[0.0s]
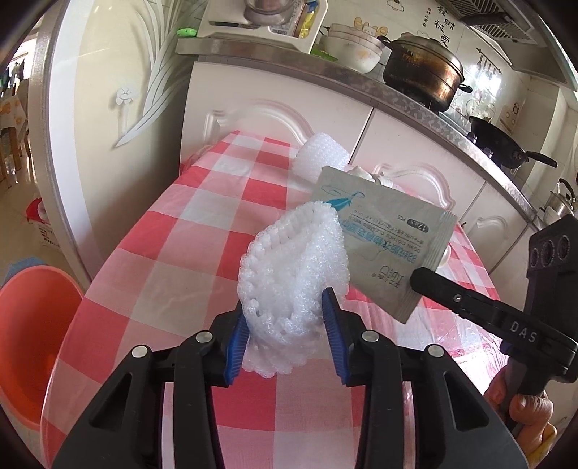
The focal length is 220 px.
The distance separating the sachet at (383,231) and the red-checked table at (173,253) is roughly 17.6 centimetres.
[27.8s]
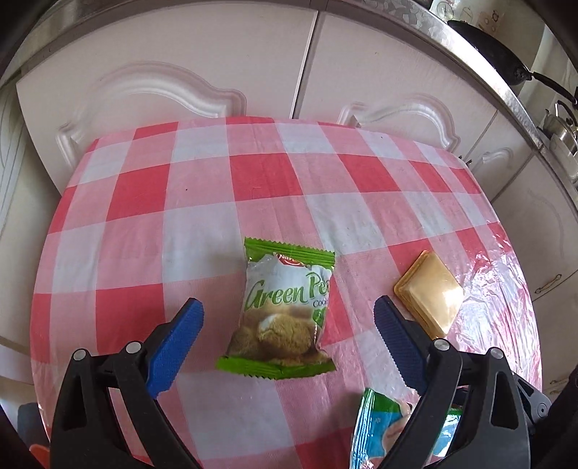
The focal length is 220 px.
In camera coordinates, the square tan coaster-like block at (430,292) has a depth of 14.4 centimetres.
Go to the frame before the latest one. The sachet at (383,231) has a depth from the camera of 16.3 centimetres.
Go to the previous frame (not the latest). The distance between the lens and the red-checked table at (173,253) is 17.6 centimetres.
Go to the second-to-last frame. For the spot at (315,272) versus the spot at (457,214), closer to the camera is the spot at (315,272).
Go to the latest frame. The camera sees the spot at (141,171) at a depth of 16.6 centimetres.
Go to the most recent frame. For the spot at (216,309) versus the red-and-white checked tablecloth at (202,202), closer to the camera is the spot at (216,309).
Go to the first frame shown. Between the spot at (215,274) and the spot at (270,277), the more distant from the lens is the spot at (215,274).
